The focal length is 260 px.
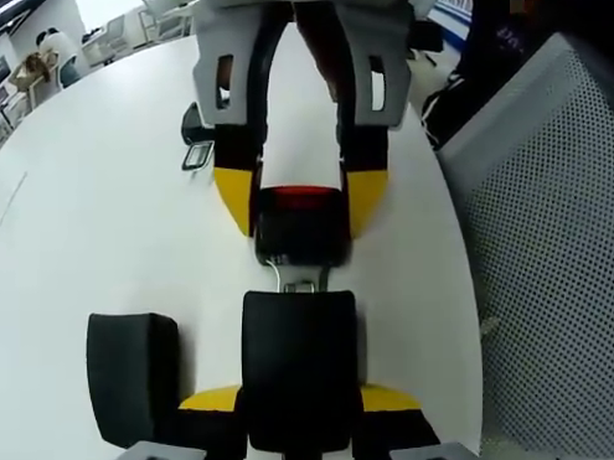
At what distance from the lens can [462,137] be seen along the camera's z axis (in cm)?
19.5

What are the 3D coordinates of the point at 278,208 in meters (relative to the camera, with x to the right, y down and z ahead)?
(-0.016, -0.012, 0.147)

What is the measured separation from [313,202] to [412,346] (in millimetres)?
99

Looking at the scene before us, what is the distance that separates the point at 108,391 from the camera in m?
0.086

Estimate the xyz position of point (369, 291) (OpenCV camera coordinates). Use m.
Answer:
(0.036, 0.035, 0.146)

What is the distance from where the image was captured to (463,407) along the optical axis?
0.357 feet

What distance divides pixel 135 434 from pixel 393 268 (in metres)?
0.174

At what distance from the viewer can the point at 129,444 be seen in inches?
3.01

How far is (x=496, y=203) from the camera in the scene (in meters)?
0.179

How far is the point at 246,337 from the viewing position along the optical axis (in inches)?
3.98

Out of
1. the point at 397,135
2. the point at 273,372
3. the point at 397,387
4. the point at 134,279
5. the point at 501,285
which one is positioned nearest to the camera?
the point at 273,372

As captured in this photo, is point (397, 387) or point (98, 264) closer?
point (397, 387)

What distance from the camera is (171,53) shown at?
368 mm

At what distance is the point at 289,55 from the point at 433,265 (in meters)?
0.337

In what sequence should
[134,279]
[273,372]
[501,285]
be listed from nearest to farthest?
[273,372] → [134,279] → [501,285]

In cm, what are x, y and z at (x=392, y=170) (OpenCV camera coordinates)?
(6.7, -4.8, 19.8)

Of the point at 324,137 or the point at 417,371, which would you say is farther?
the point at 324,137

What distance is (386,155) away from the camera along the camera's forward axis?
0.125m

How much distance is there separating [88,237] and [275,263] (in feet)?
0.532

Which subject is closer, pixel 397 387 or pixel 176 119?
pixel 397 387

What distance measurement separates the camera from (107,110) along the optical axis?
0.885ft

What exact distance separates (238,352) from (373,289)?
0.084m

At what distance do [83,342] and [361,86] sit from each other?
0.224 metres
